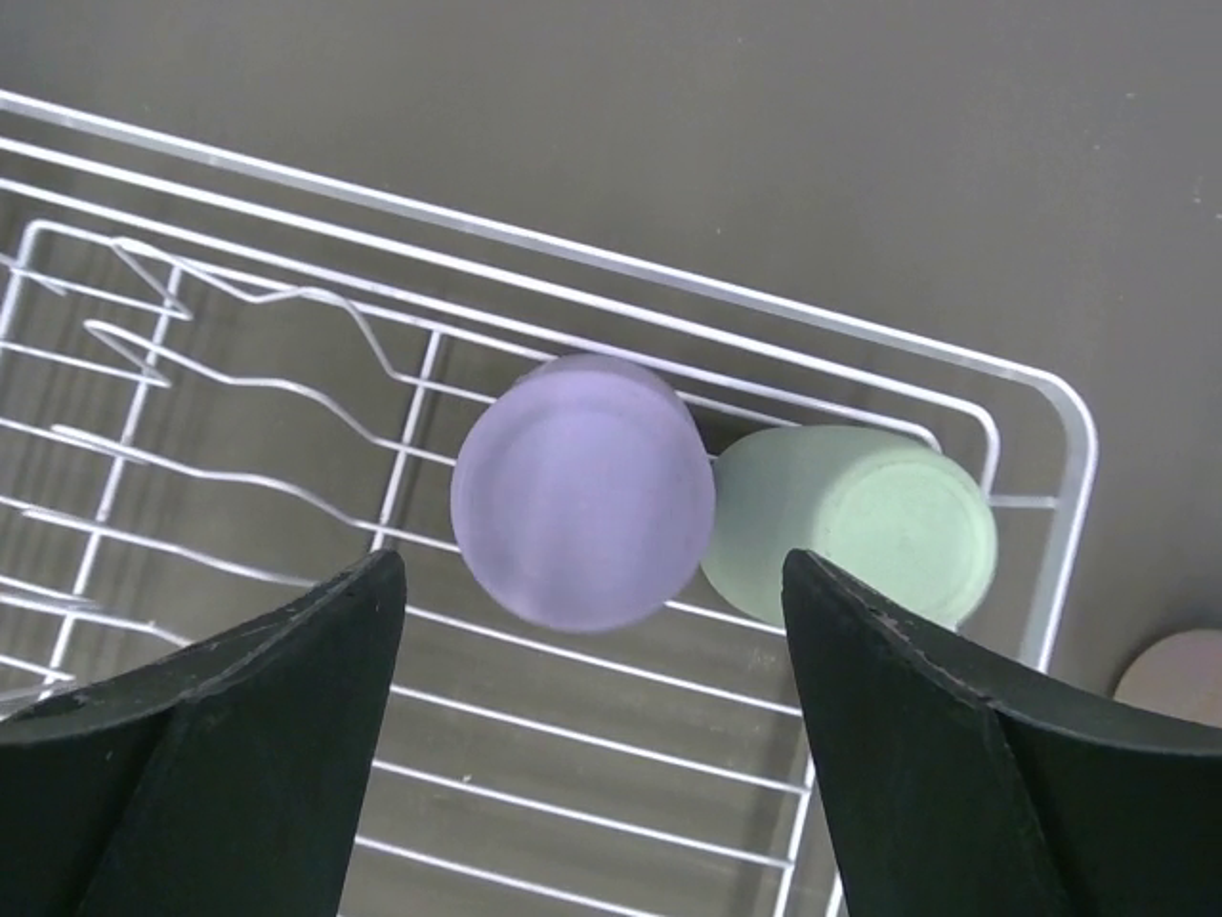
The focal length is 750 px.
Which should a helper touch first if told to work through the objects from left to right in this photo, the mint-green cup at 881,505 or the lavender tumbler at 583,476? the lavender tumbler
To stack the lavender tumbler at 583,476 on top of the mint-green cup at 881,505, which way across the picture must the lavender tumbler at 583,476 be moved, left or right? right
